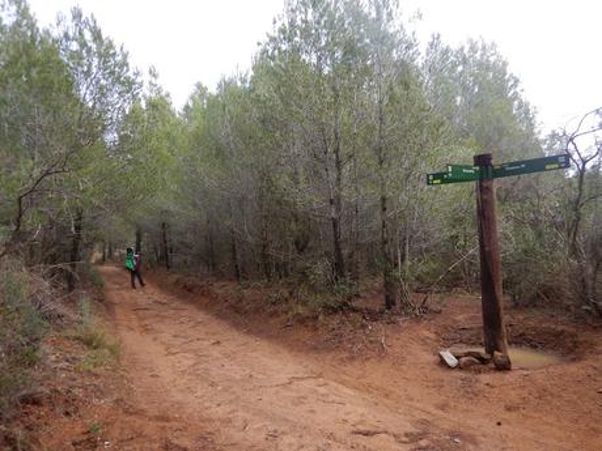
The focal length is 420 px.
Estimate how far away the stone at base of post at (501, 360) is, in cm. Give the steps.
Opposite edges: (501, 352), (501, 370)
Real size ≈ 28.3 cm
Size in pixels = 370 - 352 = 18 px
Depth = focal length × real size / size in pixels = 420 × 28.3 / 18 = 660.3 cm
